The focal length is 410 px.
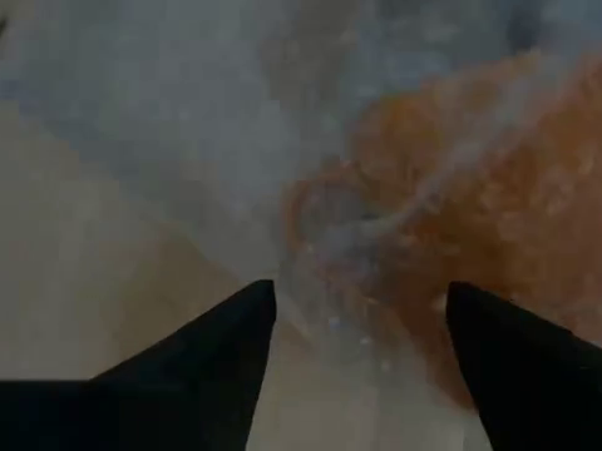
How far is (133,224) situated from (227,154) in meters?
0.05

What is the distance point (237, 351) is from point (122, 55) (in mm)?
146

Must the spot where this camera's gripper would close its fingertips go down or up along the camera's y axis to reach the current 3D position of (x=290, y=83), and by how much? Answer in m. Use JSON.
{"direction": "up", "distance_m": 0.080}

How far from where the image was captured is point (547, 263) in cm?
12.6

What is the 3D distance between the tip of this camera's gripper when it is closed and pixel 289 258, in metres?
0.06

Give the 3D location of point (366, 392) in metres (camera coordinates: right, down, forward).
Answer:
(0.027, 0.068, 0.164)

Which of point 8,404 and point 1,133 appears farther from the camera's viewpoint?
point 1,133

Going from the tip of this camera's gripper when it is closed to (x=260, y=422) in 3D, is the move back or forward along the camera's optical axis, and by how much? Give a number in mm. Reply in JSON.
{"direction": "forward", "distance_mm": 49}

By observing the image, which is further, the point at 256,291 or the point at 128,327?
the point at 128,327

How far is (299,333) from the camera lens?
6.45 inches

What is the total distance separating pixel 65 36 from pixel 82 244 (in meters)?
0.08

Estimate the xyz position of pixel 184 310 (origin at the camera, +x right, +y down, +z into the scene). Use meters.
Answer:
(-0.044, 0.033, 0.158)

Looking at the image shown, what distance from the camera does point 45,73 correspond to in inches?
6.39

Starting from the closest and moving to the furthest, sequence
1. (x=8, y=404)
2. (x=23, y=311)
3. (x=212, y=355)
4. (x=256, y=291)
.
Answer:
1. (x=8, y=404)
2. (x=212, y=355)
3. (x=256, y=291)
4. (x=23, y=311)

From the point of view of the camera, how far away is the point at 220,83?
174 mm

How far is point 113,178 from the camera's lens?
162mm

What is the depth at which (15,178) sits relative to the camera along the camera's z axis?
0.15 metres

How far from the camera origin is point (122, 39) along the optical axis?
6.68 inches

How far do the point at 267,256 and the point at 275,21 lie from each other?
10.3 cm

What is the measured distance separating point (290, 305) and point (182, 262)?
0.05m

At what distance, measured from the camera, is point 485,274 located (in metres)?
0.13

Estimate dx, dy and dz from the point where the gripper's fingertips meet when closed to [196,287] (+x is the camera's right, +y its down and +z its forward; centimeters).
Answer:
(-5.6, 0.5, 5.2)

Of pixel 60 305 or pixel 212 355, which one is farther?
pixel 60 305

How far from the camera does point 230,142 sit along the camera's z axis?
0.562ft

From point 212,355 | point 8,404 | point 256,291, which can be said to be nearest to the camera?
point 8,404

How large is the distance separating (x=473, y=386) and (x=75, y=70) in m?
0.18

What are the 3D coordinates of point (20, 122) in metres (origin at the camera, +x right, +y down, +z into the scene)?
(-0.106, -0.039, 0.158)
